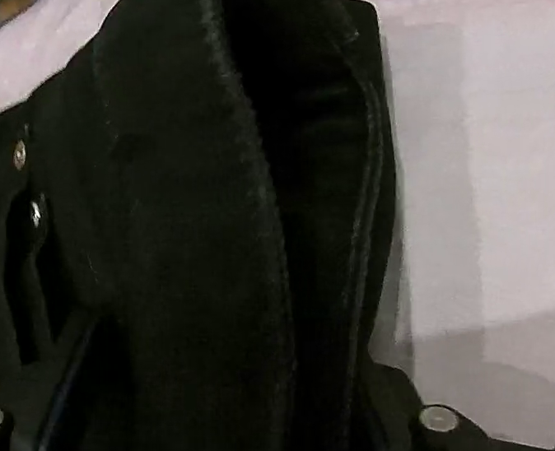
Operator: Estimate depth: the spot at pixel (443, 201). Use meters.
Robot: It's about 0.129 meters away.
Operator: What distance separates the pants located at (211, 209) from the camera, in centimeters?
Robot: That's 9.7 centimeters.
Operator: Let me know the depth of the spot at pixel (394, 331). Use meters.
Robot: Roughly 0.124 meters.
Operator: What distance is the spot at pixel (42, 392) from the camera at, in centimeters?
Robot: About 8.4 centimeters.
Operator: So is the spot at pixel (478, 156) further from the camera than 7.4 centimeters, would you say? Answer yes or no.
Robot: yes
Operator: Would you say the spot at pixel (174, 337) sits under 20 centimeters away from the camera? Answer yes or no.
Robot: yes
